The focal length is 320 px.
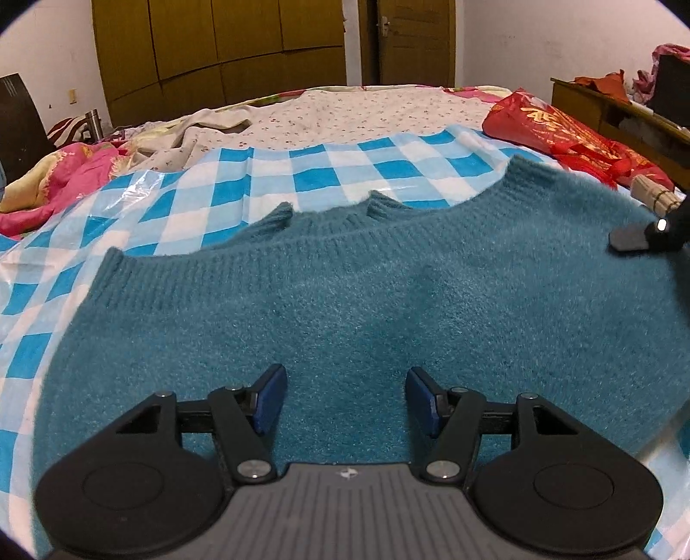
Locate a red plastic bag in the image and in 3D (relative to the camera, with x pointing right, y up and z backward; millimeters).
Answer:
(569, 133), at (441, 335, -469)

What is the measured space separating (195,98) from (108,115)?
66.7cm

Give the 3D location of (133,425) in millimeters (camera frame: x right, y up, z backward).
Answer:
(-63, -36, -72)

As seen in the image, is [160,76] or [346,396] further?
[160,76]

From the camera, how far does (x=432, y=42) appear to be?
2.012 metres

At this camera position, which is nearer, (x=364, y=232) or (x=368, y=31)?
(x=364, y=232)

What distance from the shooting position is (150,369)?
6.45 inches

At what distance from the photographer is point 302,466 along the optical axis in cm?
6.2

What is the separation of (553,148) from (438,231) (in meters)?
0.403

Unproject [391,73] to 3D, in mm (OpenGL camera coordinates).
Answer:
(332, 1845, -2134)

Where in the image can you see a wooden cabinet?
(625,111)

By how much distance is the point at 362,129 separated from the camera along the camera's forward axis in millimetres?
592

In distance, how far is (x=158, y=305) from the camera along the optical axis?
20.1 centimetres

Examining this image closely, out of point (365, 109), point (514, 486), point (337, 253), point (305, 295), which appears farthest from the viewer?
point (365, 109)

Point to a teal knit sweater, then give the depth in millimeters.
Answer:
[367, 301], 193 millimeters

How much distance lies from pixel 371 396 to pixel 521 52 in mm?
2593

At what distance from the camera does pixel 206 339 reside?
0.598 ft

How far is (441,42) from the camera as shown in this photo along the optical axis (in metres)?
2.023

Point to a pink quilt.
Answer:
(52,180)

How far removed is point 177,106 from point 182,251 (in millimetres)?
2044

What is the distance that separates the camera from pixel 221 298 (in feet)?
0.676

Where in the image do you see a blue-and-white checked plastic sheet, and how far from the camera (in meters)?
(302, 172), 0.402 meters

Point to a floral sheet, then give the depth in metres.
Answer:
[345,111], 0.717 metres
